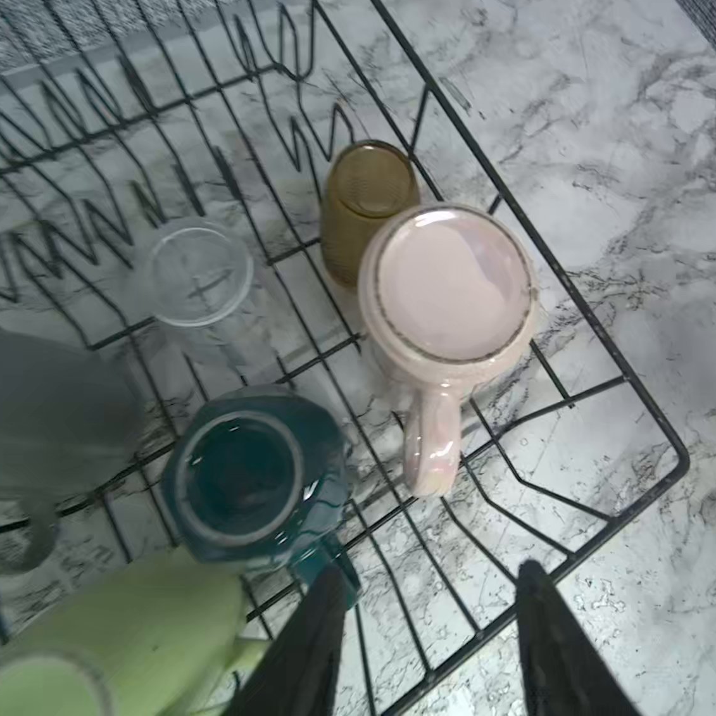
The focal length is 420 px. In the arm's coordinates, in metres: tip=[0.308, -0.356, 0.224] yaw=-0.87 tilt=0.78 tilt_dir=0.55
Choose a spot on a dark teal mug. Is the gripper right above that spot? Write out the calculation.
Dark teal mug: pixel (253, 477)
Going straight down, the gripper lands at: (379, 519)
Offset right in the image ≈ -0.055 m
Offset up in the image ≈ 0.023 m
Image right, in the arm's axes = (cos(yaw), sin(yaw)) = (cos(-0.87), sin(-0.87)) = (0.645, -0.764)
Image up, in the arm's axes = (-sin(yaw), cos(yaw)) = (0.764, 0.645)
Move = offset right × image right + offset up × image up = -0.055 × (0.645, -0.764) + 0.023 × (0.764, 0.645) = (-0.018, 0.057) m
New position = tip + move = (0.308, -0.356) + (-0.018, 0.057) = (0.290, -0.299) m
Distance to move = √((-0.018)² + 0.057²) = 0.060 m
Lined up (within 0.02 m)? 0.060 ≥ 0.02, so no
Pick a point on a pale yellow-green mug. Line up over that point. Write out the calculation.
Pale yellow-green mug: pixel (135, 648)
Going straight down, the gripper lands at: (379, 519)
Offset right in the image ≈ -0.098 m
Offset up in the image ≈ -0.036 m
Image right, in the arm's axes = (cos(yaw), sin(yaw)) = (cos(-0.87), sin(-0.87)) = (0.645, -0.764)
Image up, in the arm's axes = (-sin(yaw), cos(yaw)) = (0.764, 0.645)
Move = offset right × image right + offset up × image up = -0.098 × (0.645, -0.764) + (-0.036) × (0.764, 0.645) = (-0.091, 0.052) m
New position = tip + move = (0.308, -0.356) + (-0.091, 0.052) = (0.217, -0.304) m
Distance to move = √((-0.091)² + 0.052²) = 0.105 m
Lined up to begin with (within 0.02 m)? 0.105 ≥ 0.02, so no
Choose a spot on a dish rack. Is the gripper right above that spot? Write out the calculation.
Dish rack: pixel (85, 147)
Going straight down, the gripper lands at: (379, 519)
Offset right in the image ≈ -0.233 m
Offset up in the image ≈ 0.256 m
Image right, in the arm's axes = (cos(yaw), sin(yaw)) = (cos(-0.87), sin(-0.87)) = (0.645, -0.764)
Image up, in the arm's axes = (-sin(yaw), cos(yaw)) = (0.764, 0.645)
Move = offset right × image right + offset up × image up = -0.233 × (0.645, -0.764) + 0.256 × (0.764, 0.645) = (0.045, 0.343) m
New position = tip + move = (0.308, -0.356) + (0.045, 0.343) = (0.353, -0.013) m
Distance to move = √(0.045² + 0.343²) = 0.346 m
Lined up (within 0.02 m)? 0.346 ≥ 0.02, so no
